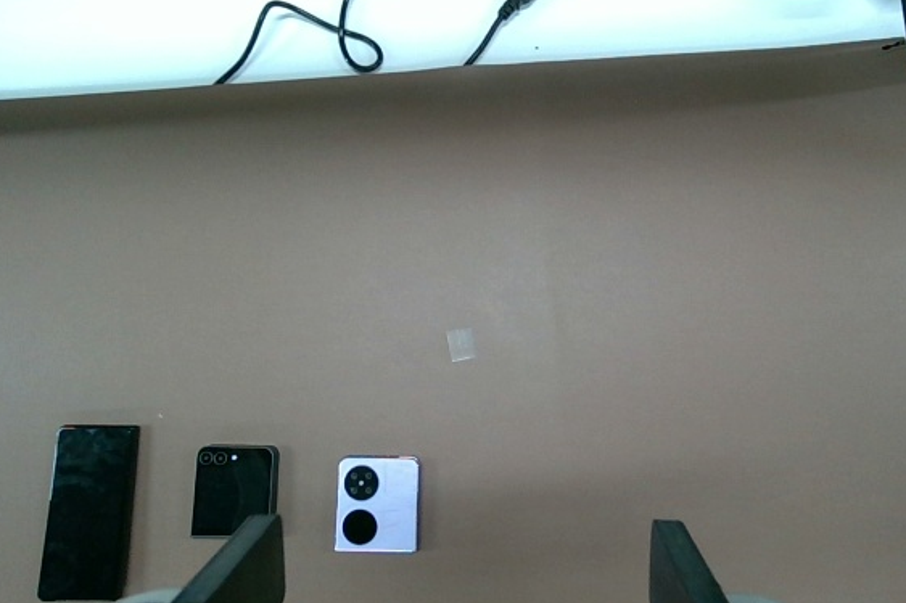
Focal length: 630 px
1. I'm curious how wide the black phone at 87,544 is.
7.6 cm or so.
2. How long does the black phone at 87,544 measure from end to end?
Best guess, 15.7 cm.
